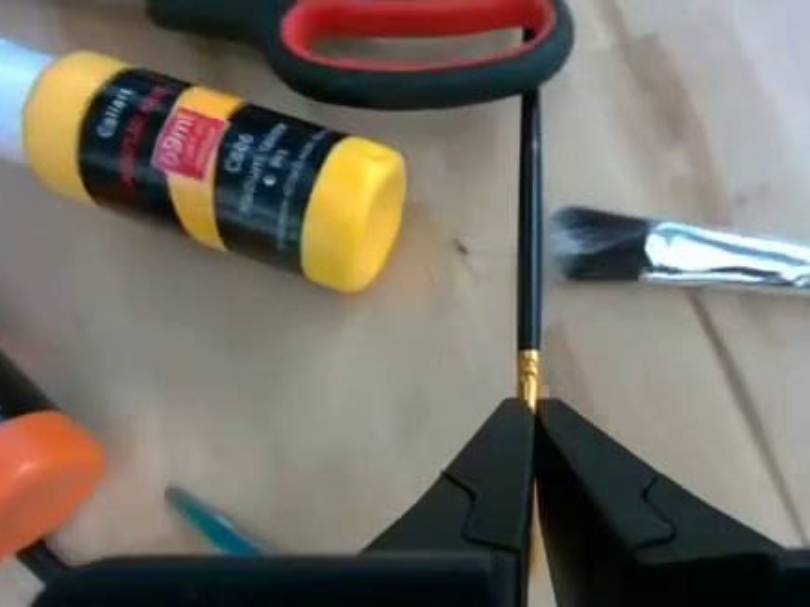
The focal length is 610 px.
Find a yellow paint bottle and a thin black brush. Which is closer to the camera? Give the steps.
Yellow paint bottle: pixel (278, 187), depth ≈ 12.2 cm
Thin black brush: pixel (611, 247), depth ≈ 14.6 cm
Comparison: 12.2 < 14.6
Answer: yellow paint bottle
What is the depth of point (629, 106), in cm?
15.9
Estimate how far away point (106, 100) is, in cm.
12.5
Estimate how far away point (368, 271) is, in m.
0.137
